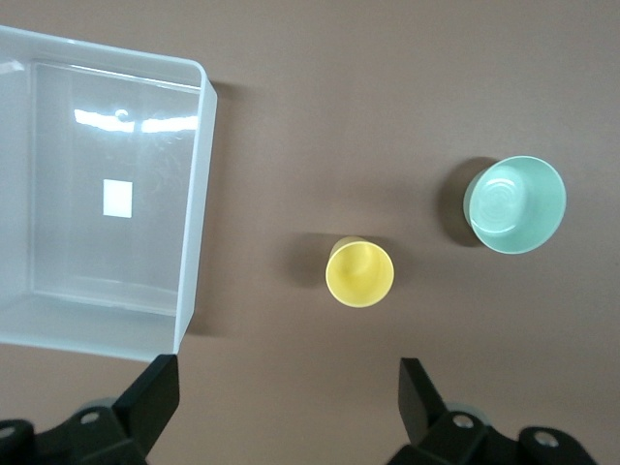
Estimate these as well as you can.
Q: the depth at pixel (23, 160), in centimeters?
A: 45.8 centimeters
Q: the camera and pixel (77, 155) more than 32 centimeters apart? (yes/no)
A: yes
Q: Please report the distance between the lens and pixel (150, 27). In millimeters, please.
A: 438 millimeters
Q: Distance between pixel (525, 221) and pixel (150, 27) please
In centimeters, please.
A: 52.8 centimeters
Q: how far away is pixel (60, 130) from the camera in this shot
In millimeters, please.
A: 456 millimeters
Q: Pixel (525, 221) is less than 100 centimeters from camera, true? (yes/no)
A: yes
